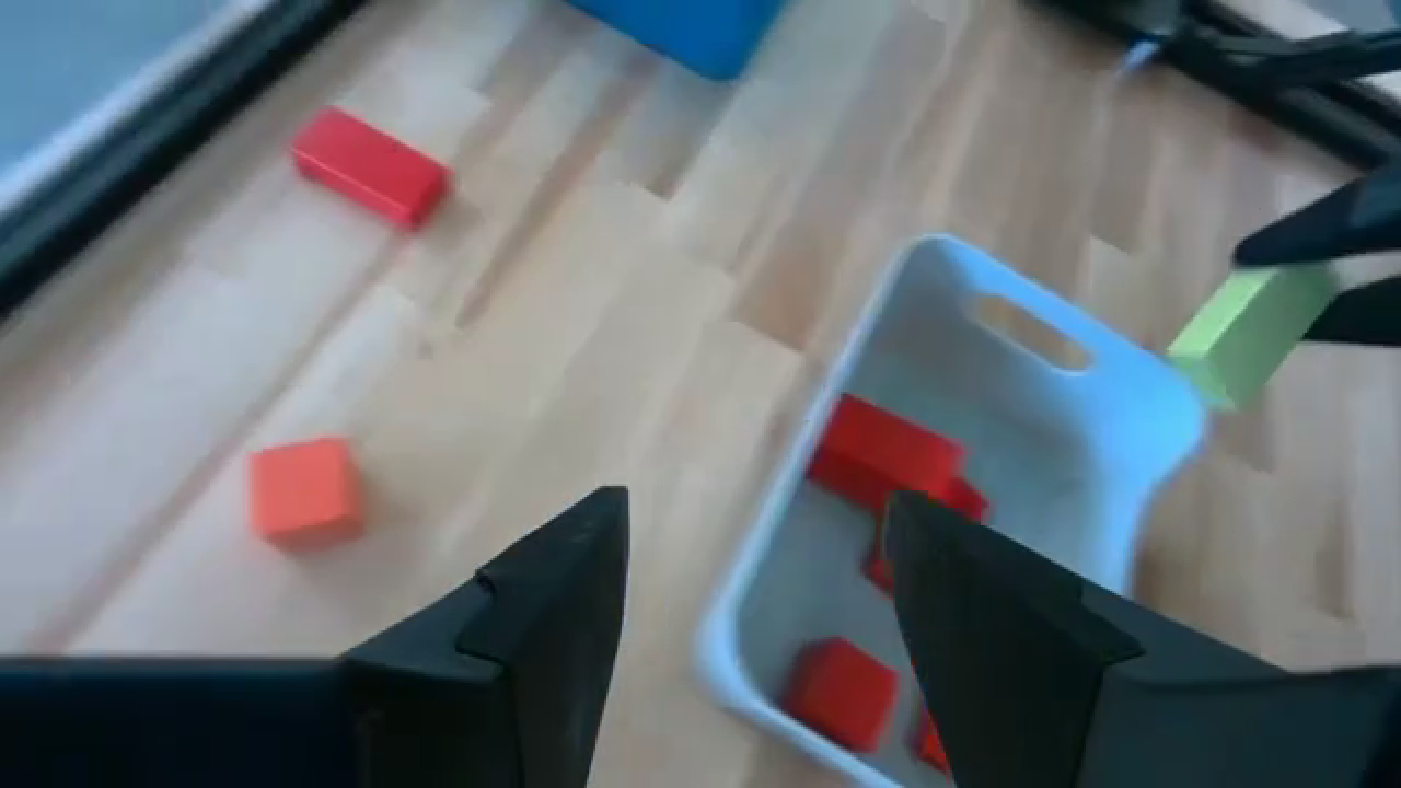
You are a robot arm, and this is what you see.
Q1. Turn this picture through a half turn: is the orange block at (x=303, y=484) then on the left or right of it?
A. left
B. right
A1. B

Q2. Measuring x from the photo's centre, increasing to the left, is the orange block at (x=303, y=484)'s horizontal error negative or positive?
A. positive
B. negative
A2. A

